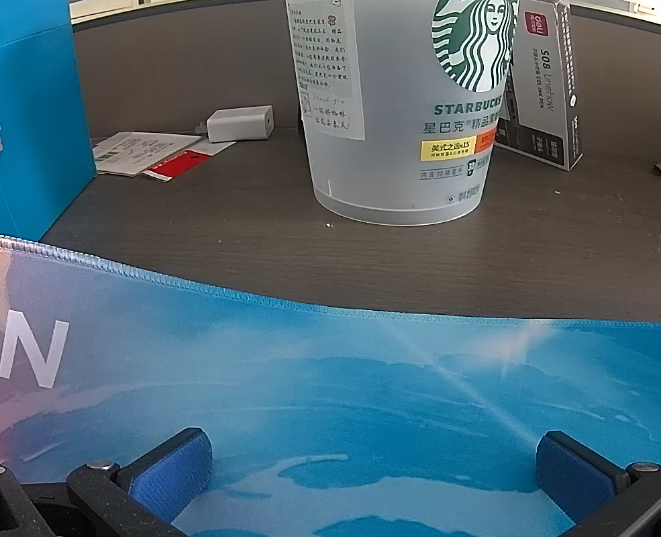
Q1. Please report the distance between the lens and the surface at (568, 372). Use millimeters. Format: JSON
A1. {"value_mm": 178}

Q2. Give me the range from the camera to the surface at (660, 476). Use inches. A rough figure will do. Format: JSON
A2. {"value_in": 3}

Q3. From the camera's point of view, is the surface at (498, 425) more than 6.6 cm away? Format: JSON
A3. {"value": true}

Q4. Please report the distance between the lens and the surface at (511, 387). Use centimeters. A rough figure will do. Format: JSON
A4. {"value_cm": 17}

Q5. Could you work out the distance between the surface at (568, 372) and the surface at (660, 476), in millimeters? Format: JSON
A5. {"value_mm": 111}

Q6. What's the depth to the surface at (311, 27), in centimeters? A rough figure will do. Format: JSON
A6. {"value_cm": 24}

